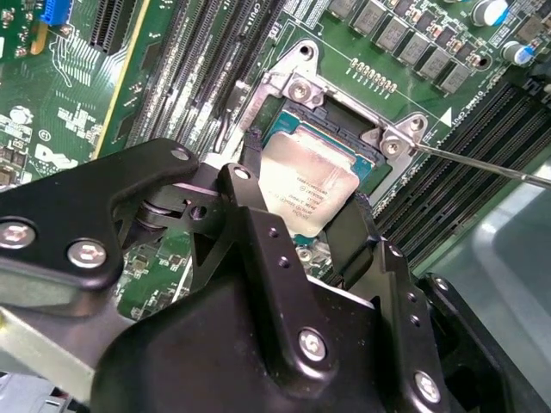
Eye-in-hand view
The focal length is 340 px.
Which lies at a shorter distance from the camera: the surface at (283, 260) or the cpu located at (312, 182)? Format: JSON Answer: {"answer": "surface at (283, 260)"}
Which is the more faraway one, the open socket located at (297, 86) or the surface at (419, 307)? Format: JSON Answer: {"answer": "open socket located at (297, 86)"}
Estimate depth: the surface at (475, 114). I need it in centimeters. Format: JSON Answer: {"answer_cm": 14.3}
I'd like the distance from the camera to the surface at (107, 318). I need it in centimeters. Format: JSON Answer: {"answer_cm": 6.3}
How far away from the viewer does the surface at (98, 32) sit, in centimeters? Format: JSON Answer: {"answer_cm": 11.9}
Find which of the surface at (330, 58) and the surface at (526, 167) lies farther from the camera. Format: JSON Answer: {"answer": "surface at (526, 167)"}
